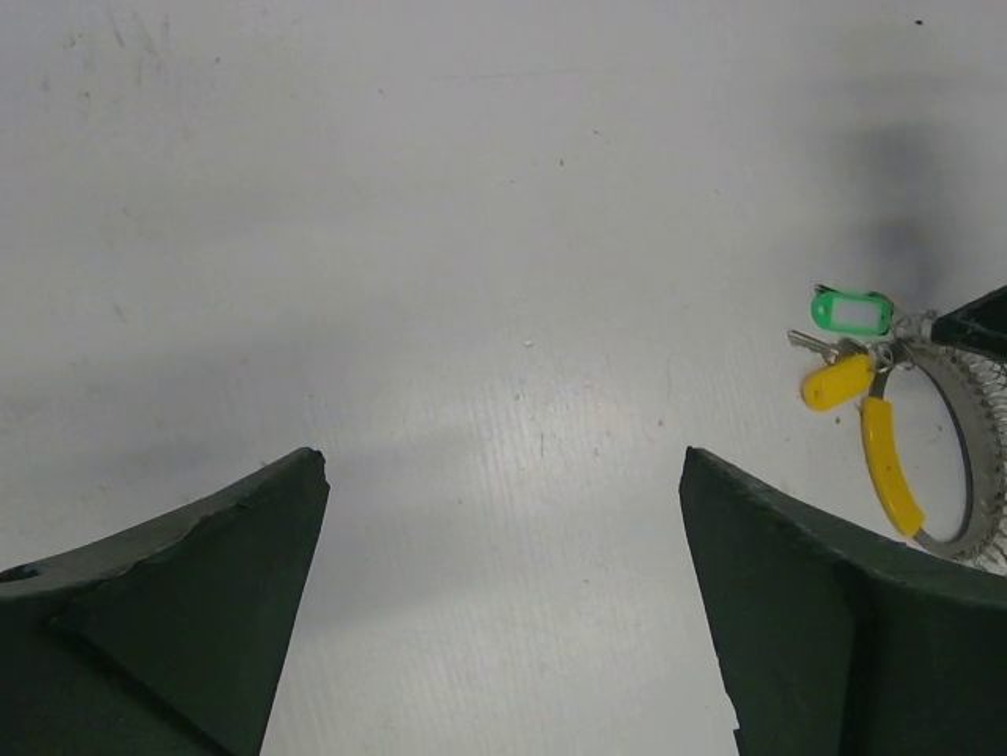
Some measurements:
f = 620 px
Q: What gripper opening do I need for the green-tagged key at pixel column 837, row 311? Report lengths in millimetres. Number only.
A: 23
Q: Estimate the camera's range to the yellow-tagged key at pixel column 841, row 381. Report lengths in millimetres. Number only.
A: 343
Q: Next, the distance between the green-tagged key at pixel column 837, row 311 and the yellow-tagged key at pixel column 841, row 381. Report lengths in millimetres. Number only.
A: 41
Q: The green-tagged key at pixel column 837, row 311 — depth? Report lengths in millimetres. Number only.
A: 348
